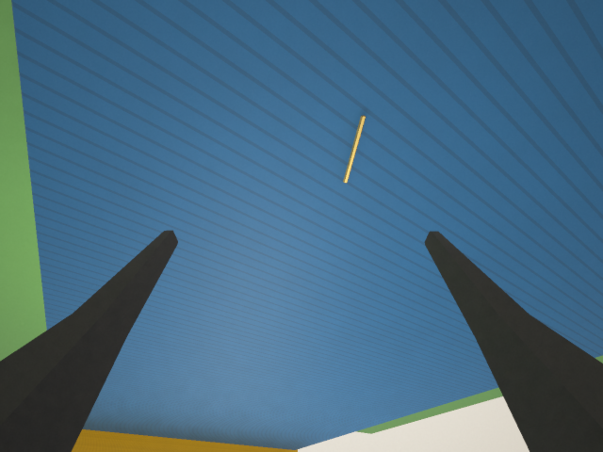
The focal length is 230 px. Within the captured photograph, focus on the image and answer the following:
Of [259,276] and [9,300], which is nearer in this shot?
[259,276]

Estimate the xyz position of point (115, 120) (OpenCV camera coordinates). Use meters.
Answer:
(-0.134, -0.076, 0.163)

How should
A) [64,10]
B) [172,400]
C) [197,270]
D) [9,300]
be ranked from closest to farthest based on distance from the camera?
[64,10]
[197,270]
[172,400]
[9,300]

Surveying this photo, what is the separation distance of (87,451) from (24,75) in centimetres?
107.3

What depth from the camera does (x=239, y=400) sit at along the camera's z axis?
558 millimetres

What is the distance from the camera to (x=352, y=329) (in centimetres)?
35.0

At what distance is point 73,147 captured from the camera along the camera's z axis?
0.175 metres

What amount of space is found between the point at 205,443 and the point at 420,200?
1152mm

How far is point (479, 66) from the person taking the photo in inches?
5.75

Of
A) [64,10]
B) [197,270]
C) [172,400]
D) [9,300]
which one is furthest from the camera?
[9,300]

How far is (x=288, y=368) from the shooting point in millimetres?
441

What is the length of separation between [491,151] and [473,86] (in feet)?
0.185

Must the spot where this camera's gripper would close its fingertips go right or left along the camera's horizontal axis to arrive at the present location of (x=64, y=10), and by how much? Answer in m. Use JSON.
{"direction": "left", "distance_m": 0.134}

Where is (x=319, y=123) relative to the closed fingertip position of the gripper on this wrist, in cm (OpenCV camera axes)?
(1.4, -8.0, 6.9)

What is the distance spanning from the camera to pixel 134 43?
0.137 m

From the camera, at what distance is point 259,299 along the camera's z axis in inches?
11.83

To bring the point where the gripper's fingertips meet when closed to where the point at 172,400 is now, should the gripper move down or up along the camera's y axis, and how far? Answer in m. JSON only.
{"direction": "down", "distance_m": 0.422}

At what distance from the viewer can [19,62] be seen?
14.2cm

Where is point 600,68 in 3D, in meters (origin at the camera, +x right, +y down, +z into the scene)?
(0.194, -0.103, 0.147)

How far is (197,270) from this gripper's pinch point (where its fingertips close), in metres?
0.211

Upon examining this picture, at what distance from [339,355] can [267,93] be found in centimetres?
42.0

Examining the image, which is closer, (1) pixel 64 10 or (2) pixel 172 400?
(1) pixel 64 10

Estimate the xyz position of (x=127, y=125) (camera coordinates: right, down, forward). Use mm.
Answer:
(-127, -73, 166)

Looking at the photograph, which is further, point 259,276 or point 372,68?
point 259,276

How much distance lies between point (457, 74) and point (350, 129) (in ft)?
0.244

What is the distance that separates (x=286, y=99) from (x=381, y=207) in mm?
123

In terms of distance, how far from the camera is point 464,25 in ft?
0.439
